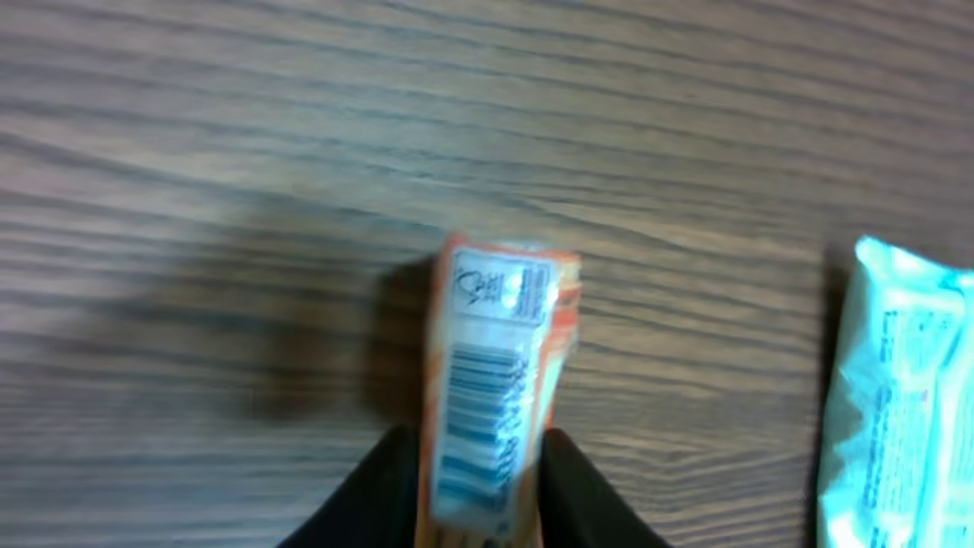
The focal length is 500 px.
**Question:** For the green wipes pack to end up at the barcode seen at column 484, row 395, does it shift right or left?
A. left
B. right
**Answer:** A

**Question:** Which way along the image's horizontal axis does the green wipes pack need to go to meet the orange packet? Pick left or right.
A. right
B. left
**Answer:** B

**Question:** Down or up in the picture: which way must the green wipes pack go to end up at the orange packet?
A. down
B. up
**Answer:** B

